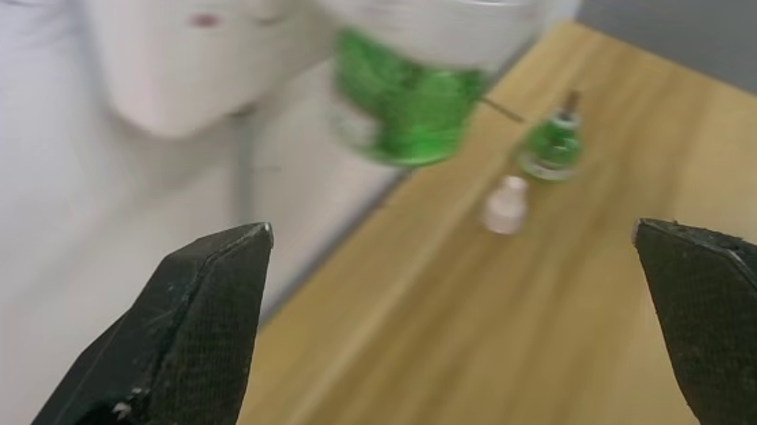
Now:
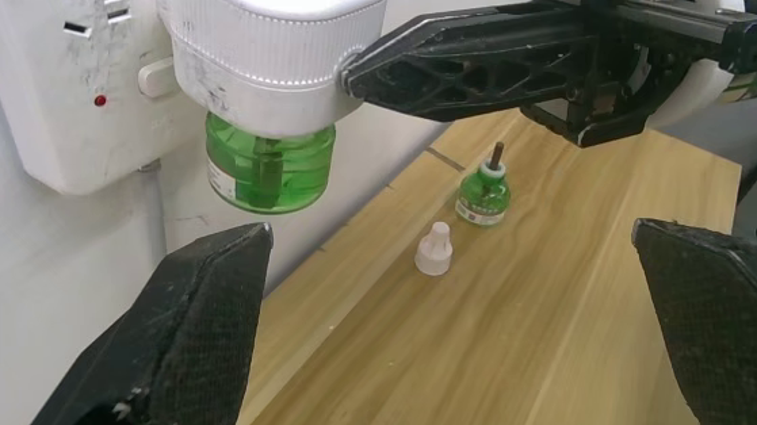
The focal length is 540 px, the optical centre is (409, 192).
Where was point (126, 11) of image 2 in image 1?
out of view
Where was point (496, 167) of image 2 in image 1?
[568, 117]
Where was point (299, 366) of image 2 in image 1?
[372, 329]
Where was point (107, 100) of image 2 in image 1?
[211, 21]
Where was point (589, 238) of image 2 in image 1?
[662, 196]
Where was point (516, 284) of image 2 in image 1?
[591, 245]
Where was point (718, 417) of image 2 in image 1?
on the gripper
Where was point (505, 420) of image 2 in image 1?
[593, 388]
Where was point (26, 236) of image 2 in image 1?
[106, 187]
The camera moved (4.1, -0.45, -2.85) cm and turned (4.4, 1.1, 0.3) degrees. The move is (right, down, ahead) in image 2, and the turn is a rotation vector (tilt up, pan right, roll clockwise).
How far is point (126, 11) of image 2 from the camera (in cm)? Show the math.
In image 1: out of view, so can't triangulate
Estimated depth ≈ 15.6 cm
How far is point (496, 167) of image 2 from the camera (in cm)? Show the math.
In image 1: (568, 117)
Lens distortion: small
Without the rotation = (568, 117) rotated by (-4.4, -1.1, -0.3) degrees = (555, 158)
Shift in x = 555 - 496 = 59 px
Pixels from centre = 555 - 409 = 146 px
Depth = (focal length * move right - pixels from centre * move ahead) / shift = (540 * 4.1 - 146 * (-2.85)) / 59 = (2214 - (-416.1)) / 59 = 2630.1 / 59 = 44.6 cm
